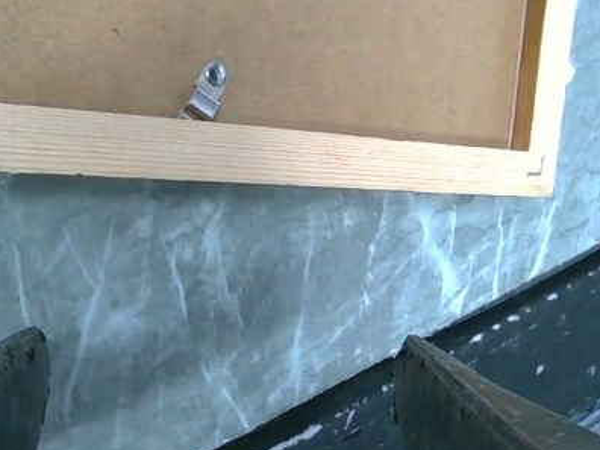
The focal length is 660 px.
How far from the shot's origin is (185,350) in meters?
0.19

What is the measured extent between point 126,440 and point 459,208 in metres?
0.14

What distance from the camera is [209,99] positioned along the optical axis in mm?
168

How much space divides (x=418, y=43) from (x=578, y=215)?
4.46 inches

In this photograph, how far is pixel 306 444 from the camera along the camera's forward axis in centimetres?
21.2

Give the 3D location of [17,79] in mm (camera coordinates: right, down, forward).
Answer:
(-64, -33, 146)

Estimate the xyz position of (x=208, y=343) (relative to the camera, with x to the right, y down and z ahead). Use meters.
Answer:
(-0.027, 0.035, 0.190)

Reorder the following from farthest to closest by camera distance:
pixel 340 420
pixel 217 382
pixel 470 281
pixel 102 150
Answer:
pixel 470 281
pixel 340 420
pixel 217 382
pixel 102 150

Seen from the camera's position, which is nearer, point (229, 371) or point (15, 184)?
point (15, 184)

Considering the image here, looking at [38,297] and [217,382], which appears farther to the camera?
[217,382]

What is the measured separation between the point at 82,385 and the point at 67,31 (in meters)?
0.09

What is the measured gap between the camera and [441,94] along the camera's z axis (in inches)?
8.34

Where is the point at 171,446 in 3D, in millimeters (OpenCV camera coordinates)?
(-38, 65, 187)

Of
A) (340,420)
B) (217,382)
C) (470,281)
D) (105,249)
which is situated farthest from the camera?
(470,281)

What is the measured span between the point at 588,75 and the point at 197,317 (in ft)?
0.60

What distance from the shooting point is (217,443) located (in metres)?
0.20

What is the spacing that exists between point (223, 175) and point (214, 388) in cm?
6.8

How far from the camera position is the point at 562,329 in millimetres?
275

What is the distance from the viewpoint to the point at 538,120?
0.22m

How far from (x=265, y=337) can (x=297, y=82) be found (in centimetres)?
7.6

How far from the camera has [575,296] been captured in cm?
27.6

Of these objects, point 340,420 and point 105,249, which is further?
point 340,420

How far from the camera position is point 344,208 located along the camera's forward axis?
21.1 cm
